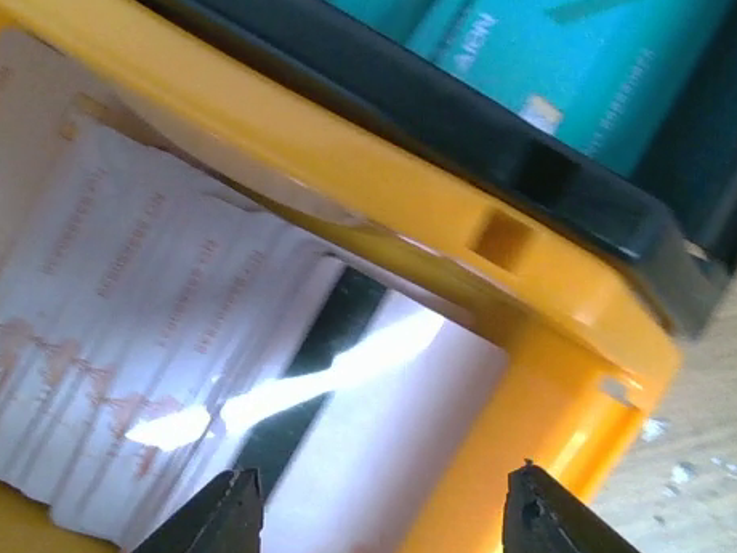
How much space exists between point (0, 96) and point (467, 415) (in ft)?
0.43

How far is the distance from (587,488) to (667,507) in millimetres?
57

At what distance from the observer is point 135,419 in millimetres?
145

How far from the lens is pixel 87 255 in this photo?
14.1cm

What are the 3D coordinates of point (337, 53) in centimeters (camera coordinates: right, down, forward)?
(-0.4, -2.8, 8.1)

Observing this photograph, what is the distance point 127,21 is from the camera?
83 mm

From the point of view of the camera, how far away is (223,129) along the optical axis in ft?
0.28

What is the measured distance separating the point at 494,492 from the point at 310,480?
4.2 centimetres

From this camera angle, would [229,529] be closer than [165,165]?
Yes

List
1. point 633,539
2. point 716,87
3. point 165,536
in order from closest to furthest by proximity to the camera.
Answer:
1. point 165,536
2. point 716,87
3. point 633,539

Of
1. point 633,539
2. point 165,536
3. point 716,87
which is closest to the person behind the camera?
point 165,536

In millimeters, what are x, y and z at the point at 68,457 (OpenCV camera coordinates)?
(-70, 42, 146)

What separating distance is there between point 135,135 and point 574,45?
0.329ft

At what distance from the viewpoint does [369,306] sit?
14.1cm

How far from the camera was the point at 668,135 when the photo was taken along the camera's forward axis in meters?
0.14

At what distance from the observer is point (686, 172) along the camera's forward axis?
0.423 feet

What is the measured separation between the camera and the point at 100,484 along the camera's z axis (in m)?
0.15

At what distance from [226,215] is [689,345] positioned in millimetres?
123

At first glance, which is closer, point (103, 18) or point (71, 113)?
point (103, 18)

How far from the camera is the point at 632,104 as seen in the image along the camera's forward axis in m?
0.14

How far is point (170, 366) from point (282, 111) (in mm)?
81

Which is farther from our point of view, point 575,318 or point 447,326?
point 447,326

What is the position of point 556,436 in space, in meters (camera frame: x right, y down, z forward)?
(0.037, 0.032, 0.123)
